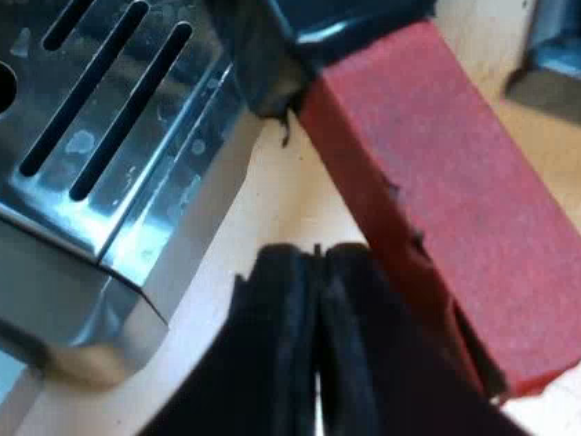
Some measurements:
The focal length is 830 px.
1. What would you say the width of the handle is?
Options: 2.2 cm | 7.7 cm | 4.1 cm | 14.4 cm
2.2 cm
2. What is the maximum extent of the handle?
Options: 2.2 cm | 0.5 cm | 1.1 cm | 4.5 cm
4.5 cm
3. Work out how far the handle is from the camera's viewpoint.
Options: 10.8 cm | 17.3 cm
10.8 cm
